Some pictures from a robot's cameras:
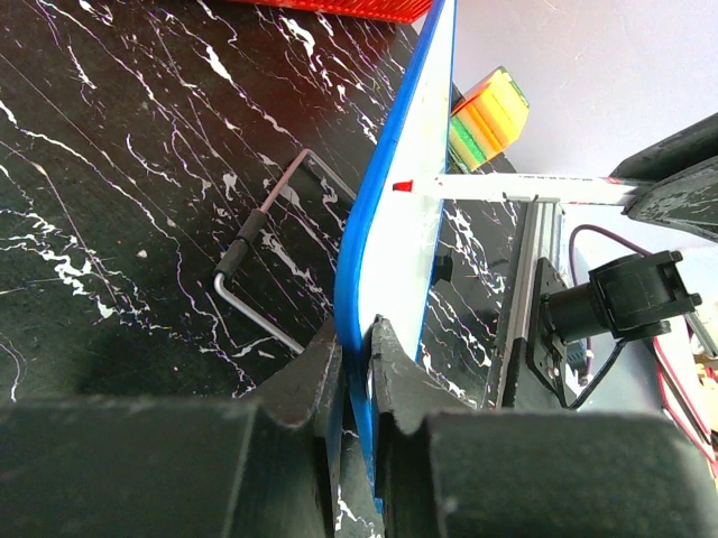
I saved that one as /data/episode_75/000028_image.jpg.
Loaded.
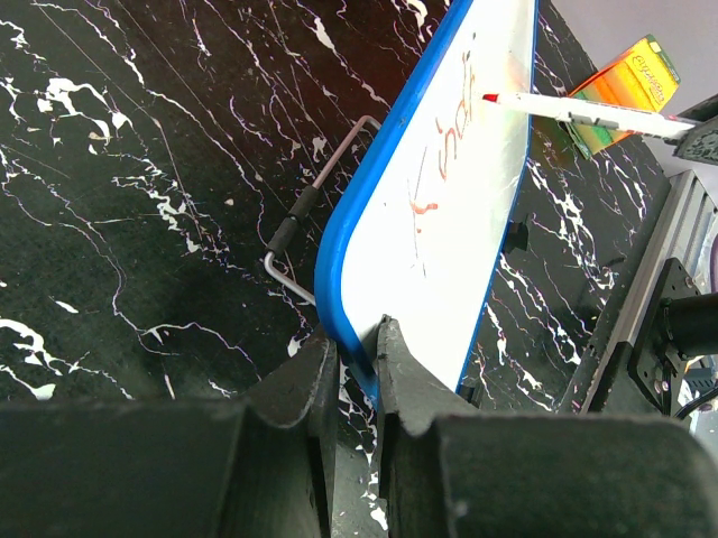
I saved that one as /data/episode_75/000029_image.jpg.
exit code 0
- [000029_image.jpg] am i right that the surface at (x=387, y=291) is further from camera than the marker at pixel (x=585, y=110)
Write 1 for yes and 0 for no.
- 0
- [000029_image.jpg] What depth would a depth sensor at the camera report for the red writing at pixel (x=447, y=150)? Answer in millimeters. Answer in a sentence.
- The red writing at pixel (x=447, y=150) lies at roughly 175 mm from the camera.
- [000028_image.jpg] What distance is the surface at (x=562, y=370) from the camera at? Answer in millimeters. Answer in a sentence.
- The depth of the surface at (x=562, y=370) is 518 mm.
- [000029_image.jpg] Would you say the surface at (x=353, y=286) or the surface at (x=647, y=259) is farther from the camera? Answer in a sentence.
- Measured from the camera, the farther of the surface at (x=353, y=286) and the surface at (x=647, y=259) is the surface at (x=647, y=259).
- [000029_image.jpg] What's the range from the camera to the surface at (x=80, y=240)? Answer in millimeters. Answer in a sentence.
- In camera coordinates, the surface at (x=80, y=240) has a depth of 216 mm.
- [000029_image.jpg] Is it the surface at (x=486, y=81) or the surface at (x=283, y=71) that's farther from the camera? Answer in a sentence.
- Between the surface at (x=486, y=81) and the surface at (x=283, y=71), the one lying at greater depth is the surface at (x=283, y=71).
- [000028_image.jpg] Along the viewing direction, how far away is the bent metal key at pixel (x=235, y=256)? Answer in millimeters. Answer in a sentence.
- From the lens, the bent metal key at pixel (x=235, y=256) is about 271 mm away.
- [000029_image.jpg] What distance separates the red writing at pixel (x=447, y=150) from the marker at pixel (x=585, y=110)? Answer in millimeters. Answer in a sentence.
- Between the red writing at pixel (x=447, y=150) and the marker at pixel (x=585, y=110), the distance is 72 mm.
